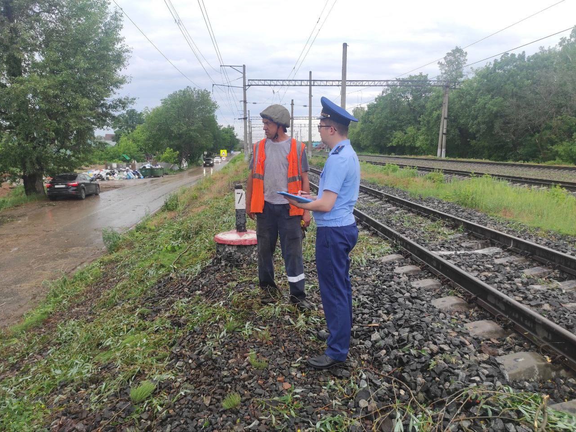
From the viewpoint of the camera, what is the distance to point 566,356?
3.16 m

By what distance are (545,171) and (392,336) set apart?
19.8 metres

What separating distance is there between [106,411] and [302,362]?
5.01 feet

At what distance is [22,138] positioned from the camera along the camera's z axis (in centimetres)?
1767

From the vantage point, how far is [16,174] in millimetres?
19759

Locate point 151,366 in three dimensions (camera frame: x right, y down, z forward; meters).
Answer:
(-1.19, 1.32, 3.33)

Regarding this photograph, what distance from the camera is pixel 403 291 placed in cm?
461

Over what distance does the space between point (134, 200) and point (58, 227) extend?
7.77 meters

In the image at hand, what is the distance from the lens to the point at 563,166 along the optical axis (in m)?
20.7

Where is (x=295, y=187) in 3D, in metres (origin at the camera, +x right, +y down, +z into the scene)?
(0.08, -0.30, 3.96)

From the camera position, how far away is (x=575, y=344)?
3.09 metres

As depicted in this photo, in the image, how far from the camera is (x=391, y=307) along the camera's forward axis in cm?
406

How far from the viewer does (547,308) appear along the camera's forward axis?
13.9 ft

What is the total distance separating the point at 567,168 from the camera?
1962cm

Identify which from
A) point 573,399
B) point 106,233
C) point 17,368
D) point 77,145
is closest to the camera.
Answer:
point 573,399

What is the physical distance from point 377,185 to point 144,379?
48.9ft

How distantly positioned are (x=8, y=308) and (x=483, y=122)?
4221 cm

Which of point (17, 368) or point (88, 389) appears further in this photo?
point (17, 368)

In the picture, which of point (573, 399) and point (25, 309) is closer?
point (573, 399)

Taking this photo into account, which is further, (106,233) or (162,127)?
(162,127)

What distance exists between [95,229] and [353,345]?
11.7m

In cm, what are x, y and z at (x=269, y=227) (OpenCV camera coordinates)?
(-19, 13, 409)

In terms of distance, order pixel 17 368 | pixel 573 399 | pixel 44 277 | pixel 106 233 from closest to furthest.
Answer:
pixel 573 399
pixel 17 368
pixel 44 277
pixel 106 233
